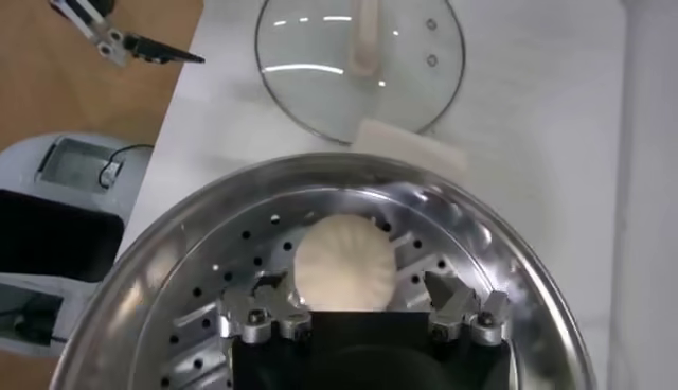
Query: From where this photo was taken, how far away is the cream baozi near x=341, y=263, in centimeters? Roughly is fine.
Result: approx. 23 centimeters
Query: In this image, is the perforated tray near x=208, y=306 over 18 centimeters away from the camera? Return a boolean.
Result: true
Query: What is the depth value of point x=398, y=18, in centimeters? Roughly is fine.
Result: approx. 48 centimeters
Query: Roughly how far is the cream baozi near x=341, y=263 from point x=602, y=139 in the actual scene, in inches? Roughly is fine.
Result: approx. 18 inches
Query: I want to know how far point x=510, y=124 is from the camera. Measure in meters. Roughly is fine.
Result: approx. 0.47 meters
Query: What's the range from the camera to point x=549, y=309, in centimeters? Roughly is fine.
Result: approx. 20 centimeters
